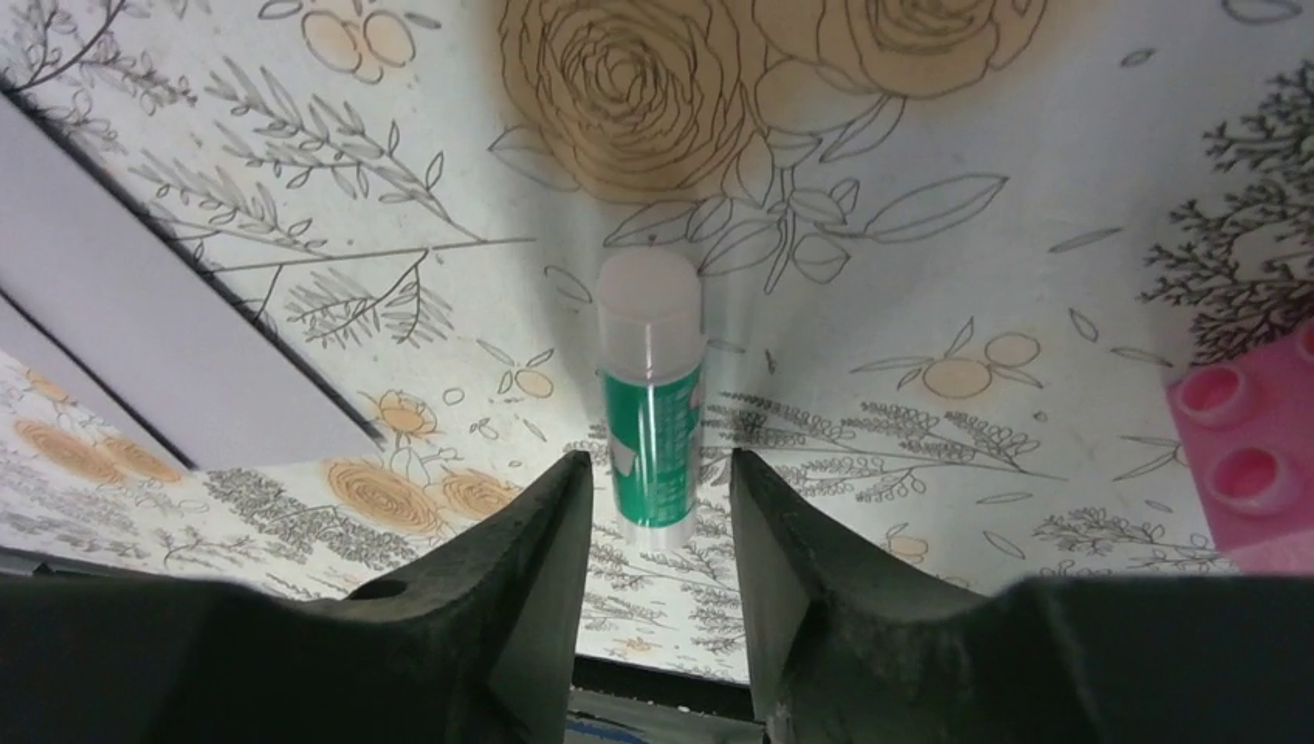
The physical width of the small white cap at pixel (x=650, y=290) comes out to 1.8 centimeters.
